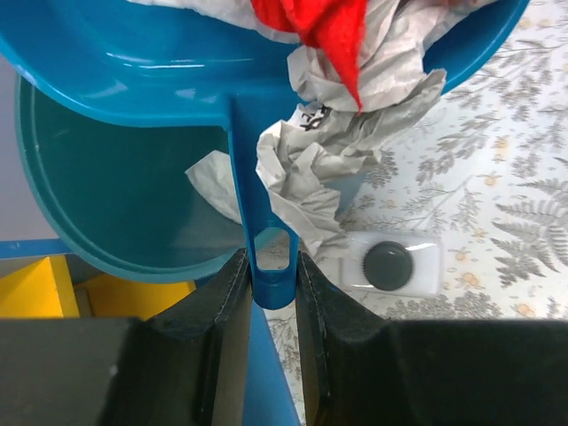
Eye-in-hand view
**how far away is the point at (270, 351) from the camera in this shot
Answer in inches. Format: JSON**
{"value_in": 18}

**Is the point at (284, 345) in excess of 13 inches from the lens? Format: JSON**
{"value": true}

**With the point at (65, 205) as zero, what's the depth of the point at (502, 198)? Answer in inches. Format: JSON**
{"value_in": 5}

